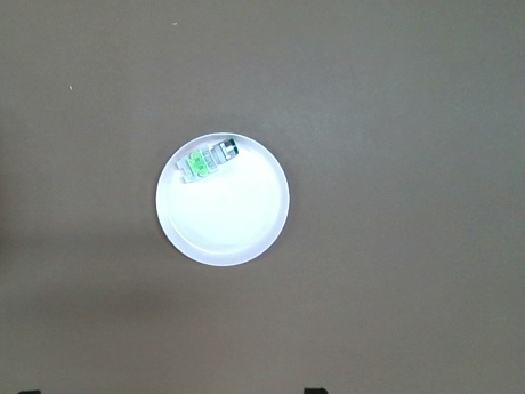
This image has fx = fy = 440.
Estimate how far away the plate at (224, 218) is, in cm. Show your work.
Actual size ≈ 18.6 cm
Edges: (156, 199), (289, 199)
Size in pixels = 289 − 156 = 133 px
Depth = focal length × actual size / size in pixels = 440 × 18.6 / 133 = 61.5 cm
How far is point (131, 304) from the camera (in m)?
0.656
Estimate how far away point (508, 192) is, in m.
0.626
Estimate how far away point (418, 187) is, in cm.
62.6
